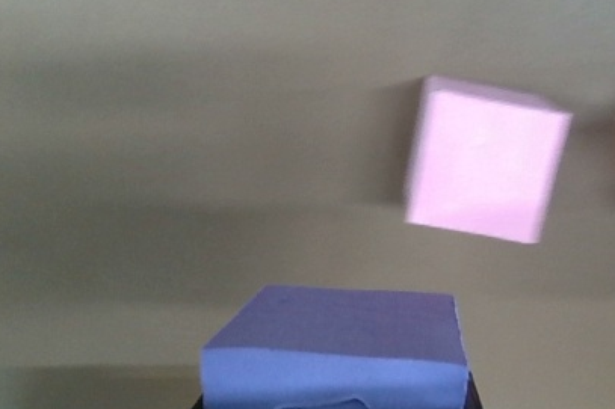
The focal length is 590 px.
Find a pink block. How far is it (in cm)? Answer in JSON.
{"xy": [488, 145], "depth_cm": 26.2}
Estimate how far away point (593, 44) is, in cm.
30.6
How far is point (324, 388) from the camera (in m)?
0.13
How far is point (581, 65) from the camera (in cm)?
30.9
